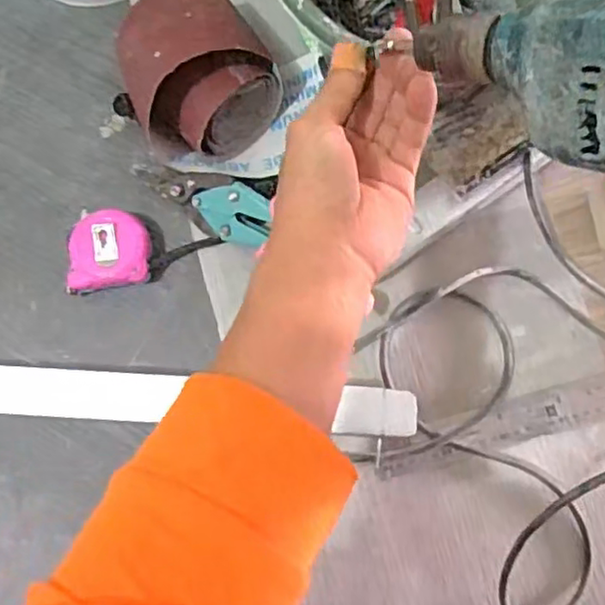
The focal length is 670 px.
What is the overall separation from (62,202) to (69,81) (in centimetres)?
11.3

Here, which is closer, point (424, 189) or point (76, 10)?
point (424, 189)

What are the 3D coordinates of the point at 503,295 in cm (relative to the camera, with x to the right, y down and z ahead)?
(16.9, -0.6, 56.0)

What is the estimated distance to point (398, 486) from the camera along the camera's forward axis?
0.55 meters

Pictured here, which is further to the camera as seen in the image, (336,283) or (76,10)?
(76,10)

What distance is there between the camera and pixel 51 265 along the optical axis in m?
0.59

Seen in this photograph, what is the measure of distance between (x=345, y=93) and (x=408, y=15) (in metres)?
0.22

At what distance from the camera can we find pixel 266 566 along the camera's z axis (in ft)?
0.86

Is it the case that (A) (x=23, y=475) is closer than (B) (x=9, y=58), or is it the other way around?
(A) (x=23, y=475)

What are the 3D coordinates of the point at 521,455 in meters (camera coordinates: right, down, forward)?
(0.178, 0.125, 0.544)

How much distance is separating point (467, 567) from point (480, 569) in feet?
0.04

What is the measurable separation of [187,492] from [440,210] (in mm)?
360

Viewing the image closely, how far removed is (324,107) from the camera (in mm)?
362

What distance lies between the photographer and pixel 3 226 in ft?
1.93

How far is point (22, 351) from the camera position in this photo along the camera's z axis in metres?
0.58

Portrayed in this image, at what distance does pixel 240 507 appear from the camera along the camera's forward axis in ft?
0.86

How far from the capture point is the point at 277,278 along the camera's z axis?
13.05 inches

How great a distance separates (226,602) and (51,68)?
1.722 feet

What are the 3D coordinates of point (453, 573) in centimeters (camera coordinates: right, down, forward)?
(12.1, 21.8, 53.7)

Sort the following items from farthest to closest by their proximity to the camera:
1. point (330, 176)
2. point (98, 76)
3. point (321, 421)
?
point (98, 76), point (330, 176), point (321, 421)

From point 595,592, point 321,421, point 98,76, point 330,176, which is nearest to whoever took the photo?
point 321,421

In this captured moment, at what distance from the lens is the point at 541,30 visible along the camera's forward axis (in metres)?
0.28

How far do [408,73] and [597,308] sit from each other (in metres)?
0.30
